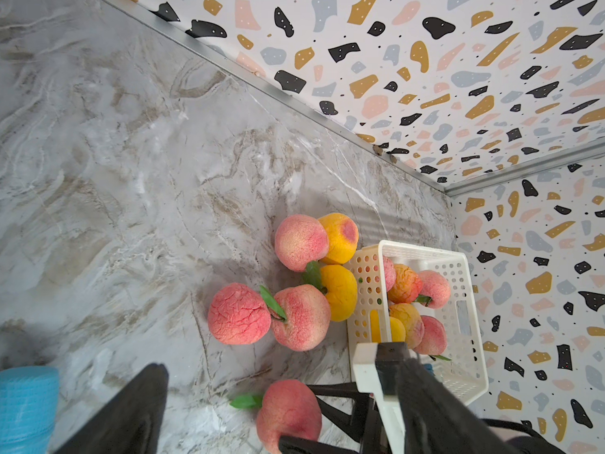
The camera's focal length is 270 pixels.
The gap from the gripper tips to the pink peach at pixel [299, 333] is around 218 mm.
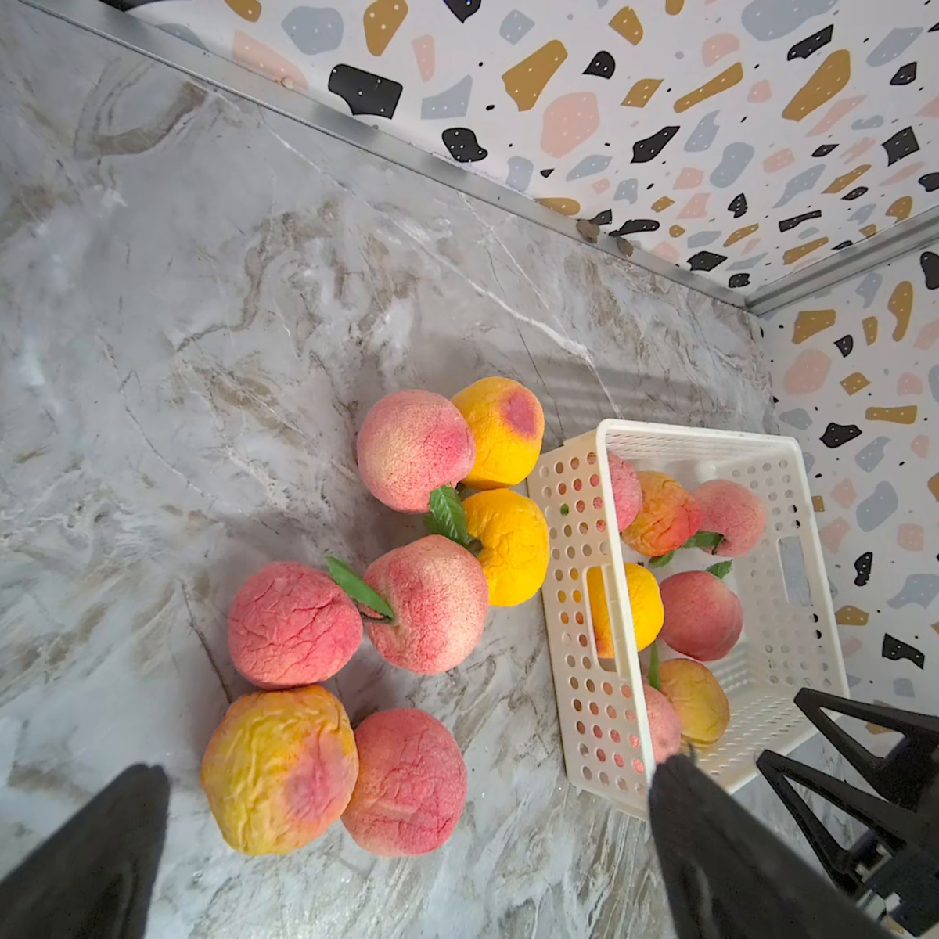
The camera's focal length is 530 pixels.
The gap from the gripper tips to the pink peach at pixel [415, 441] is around 211 mm.
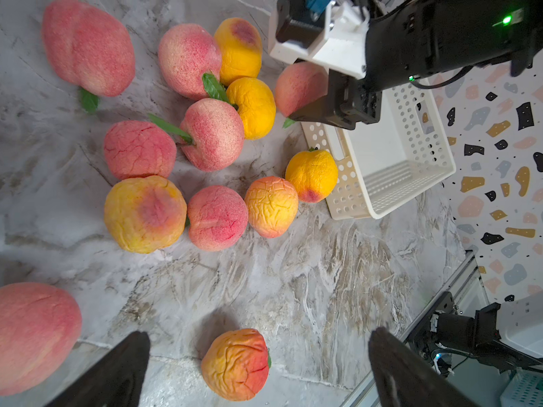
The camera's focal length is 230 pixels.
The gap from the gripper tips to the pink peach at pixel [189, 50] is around 260 mm.
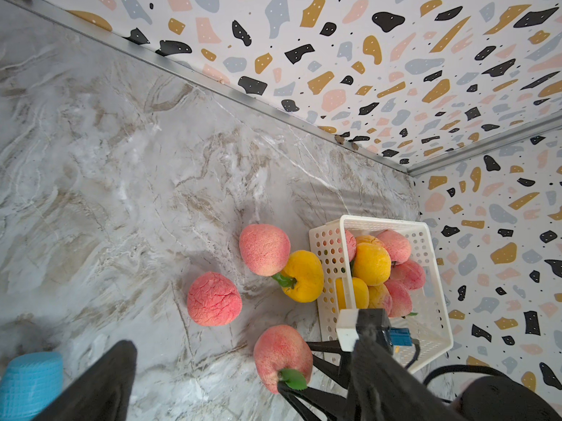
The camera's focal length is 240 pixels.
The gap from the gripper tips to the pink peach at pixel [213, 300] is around 189 mm.
